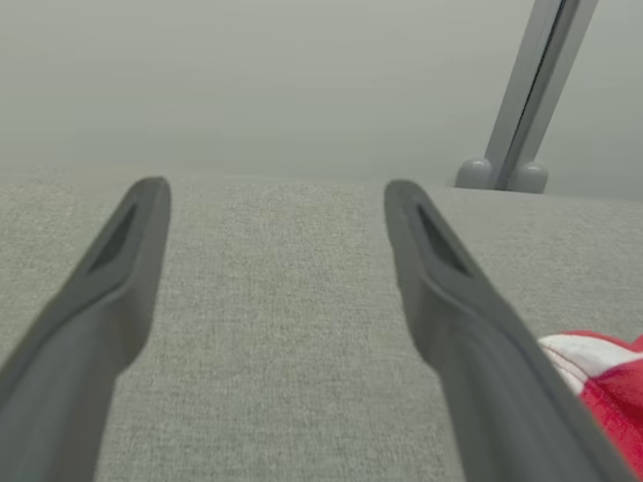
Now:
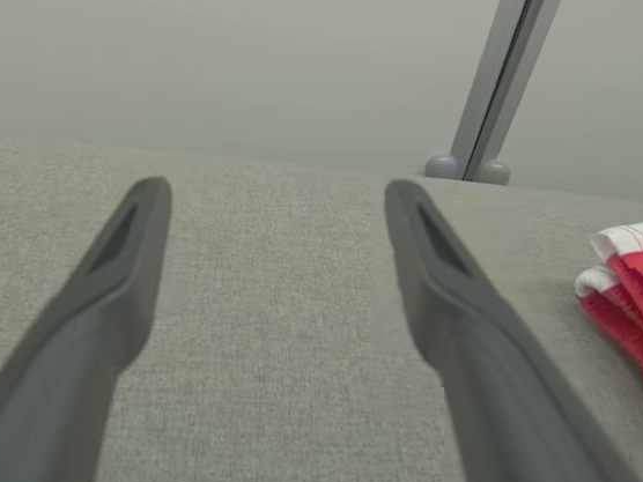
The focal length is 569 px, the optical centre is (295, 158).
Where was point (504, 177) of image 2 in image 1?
[541, 180]
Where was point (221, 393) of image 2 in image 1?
[298, 472]
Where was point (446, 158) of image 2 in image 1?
[481, 162]
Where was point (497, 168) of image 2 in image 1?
[534, 170]
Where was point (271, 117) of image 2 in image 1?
[297, 125]
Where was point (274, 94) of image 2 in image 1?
[300, 101]
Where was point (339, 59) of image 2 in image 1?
[368, 62]
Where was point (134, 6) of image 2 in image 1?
[152, 14]
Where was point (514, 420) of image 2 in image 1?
on the gripper
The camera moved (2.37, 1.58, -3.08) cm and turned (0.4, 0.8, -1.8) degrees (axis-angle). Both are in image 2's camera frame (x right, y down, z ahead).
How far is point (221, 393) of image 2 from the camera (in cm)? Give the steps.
Same point in image 1: (298, 472)
Lens distortion: small
Without the rotation = (298, 472) rotated by (-0.4, -0.8, 1.8) degrees = (280, 477)
Shift in y = 477 − 393 = 84 px
Pixels from centre = 477 − 158 = 319 px
Depth = (focal length × move down − pixels from centre × move ahead) ÷ shift = (569 × 1.58 − 319 × (-3.08)) ÷ 84 = (899.02 − (-982.52)) ÷ 84 = 1881.54 ÷ 84 = 22.4 cm
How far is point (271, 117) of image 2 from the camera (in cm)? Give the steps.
Same point in image 1: (297, 125)
Lens distortion: small
Without the rotation = (297, 125) rotated by (-0.4, -0.8, 1.8) degrees = (290, 129)
Shift in x = 290 − 271 = 19 px
Pixels from centre = 290 − 295 = -5 px
Depth = (focal length × move right − pixels from centre × move ahead) ÷ shift = (569 × 2.37 − (-5) × (-3.08)) ÷ 19 = (1348.53 − 15.4) ÷ 19 = 1333.13 ÷ 19 = 70.2 cm
